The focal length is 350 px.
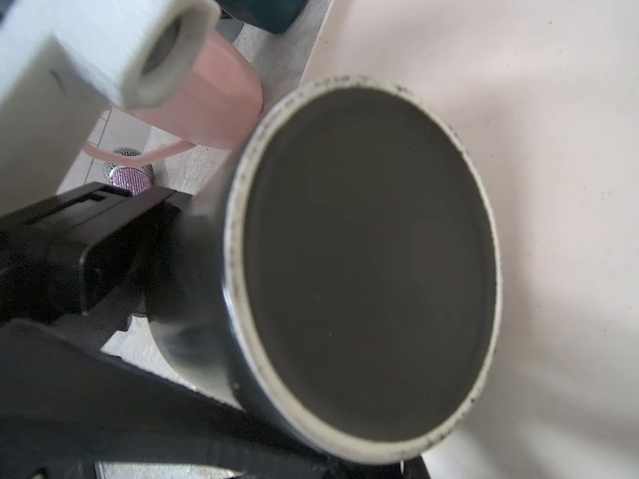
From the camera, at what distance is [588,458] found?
0.269ft

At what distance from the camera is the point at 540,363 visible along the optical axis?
0.098 meters

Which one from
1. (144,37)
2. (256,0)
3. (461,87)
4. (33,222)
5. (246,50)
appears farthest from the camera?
(246,50)

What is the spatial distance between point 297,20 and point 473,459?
315 millimetres

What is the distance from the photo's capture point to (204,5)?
0.090 metres

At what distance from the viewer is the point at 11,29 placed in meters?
0.081

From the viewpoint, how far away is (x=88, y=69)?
85 millimetres

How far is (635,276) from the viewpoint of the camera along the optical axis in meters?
0.085

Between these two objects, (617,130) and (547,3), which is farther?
(547,3)

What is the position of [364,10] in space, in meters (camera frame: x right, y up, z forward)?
(0.030, 0.131, 0.230)

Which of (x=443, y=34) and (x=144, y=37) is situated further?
(x=443, y=34)

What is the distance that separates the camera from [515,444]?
0.097 meters

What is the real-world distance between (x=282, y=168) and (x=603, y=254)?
94 mm

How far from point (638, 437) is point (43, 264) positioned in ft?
0.526

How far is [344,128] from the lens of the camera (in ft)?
0.253

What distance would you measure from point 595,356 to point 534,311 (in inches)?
0.81

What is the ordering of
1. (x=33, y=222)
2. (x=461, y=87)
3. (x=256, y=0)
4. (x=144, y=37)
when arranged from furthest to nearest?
(x=256, y=0) > (x=461, y=87) > (x=33, y=222) > (x=144, y=37)

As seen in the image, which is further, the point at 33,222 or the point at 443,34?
the point at 443,34

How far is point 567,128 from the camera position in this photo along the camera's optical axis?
0.366 ft

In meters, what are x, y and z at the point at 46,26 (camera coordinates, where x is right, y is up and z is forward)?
(-0.051, 0.038, 0.081)

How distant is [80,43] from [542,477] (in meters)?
0.150

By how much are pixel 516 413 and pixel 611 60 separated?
11.2 centimetres

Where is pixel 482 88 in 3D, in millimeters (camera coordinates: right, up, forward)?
(68, 58, 144)
